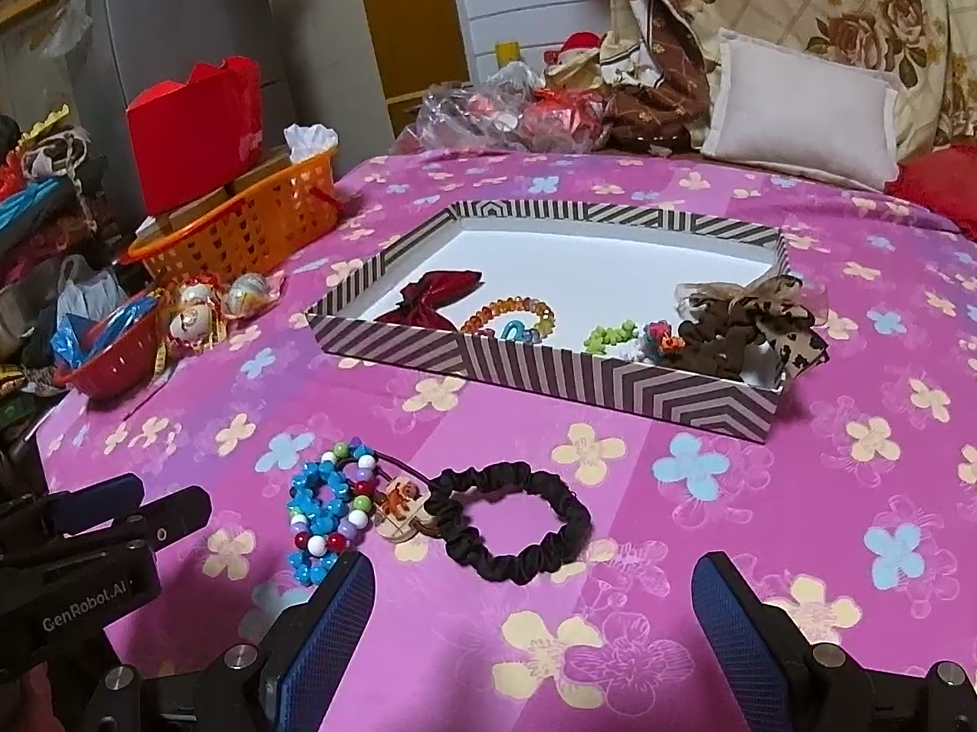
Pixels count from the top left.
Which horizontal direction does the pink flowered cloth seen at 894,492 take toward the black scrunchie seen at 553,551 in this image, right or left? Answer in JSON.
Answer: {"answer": "left"}
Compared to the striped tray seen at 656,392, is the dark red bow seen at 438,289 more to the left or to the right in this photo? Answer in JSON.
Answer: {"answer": "left"}
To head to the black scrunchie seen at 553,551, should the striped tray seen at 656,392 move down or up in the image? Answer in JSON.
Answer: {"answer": "down"}
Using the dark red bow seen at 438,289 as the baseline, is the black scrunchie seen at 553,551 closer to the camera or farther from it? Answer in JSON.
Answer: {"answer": "closer"}
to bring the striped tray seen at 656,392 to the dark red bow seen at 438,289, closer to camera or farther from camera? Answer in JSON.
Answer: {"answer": "farther"}
